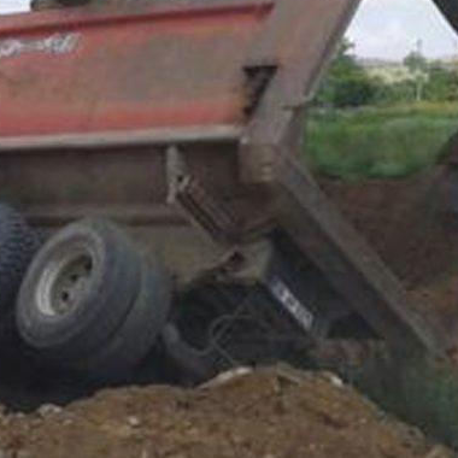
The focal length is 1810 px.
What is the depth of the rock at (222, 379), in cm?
932.0
